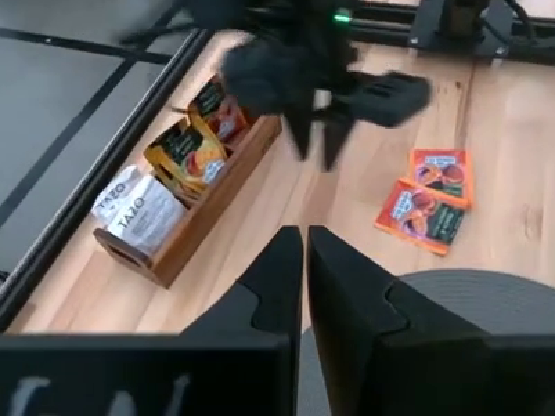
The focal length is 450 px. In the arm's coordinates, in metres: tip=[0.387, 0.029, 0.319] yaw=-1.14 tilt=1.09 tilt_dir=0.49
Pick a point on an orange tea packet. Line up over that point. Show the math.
Orange tea packet: at (421, 214)
Where the gripper would land: below the image
Gap right in the image ≈ 0.119 m
Gap up in the image ≈ 0.218 m
Image right, in the arm's axes = (cos(yaw), sin(yaw)) = (cos(-1.14), sin(-1.14)) = (0.418, -0.909)
Image up, in the arm's axes = (-sin(yaw), cos(yaw)) = (0.909, 0.418)
Move = gap right × image right + gap up × image up = 0.119 × (0.418, -0.909) + 0.218 × (0.909, 0.418) = (0.248, -0.017) m
Goal = tip + move = (0.387, 0.029) + (0.248, -0.017) = (0.635, 0.012) m
Distance to move = √(0.248² + (-0.017)²) = 0.249 m
Lined up to begin with (within 0.02 m)? 0.249 ≥ 0.02, so no
